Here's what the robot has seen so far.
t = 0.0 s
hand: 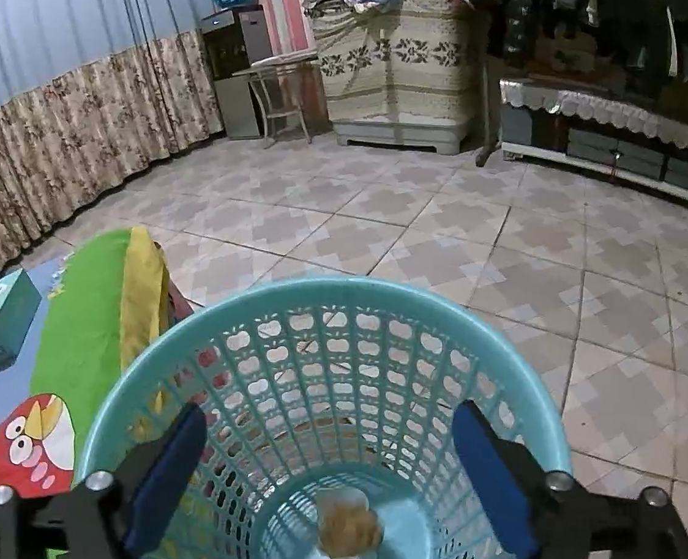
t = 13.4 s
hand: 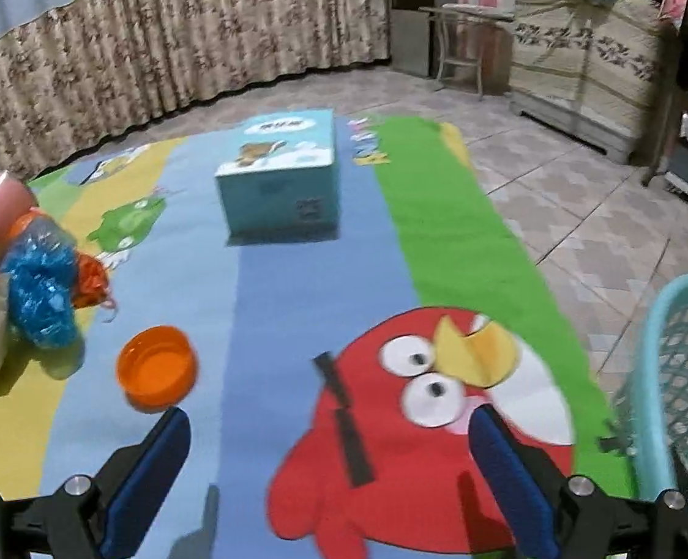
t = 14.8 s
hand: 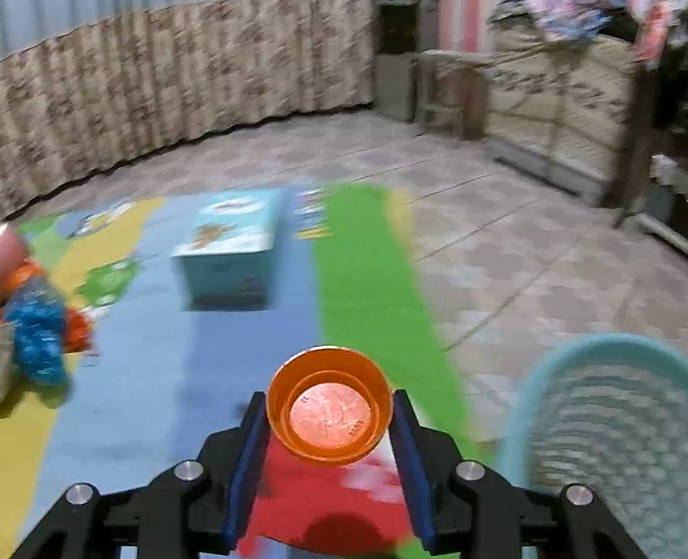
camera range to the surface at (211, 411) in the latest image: 0.2 meters
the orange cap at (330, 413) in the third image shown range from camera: 0.1 meters
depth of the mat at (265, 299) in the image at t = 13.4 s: 0.2 meters
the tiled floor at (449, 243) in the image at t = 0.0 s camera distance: 1.2 meters
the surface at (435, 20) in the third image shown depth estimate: 2.2 meters
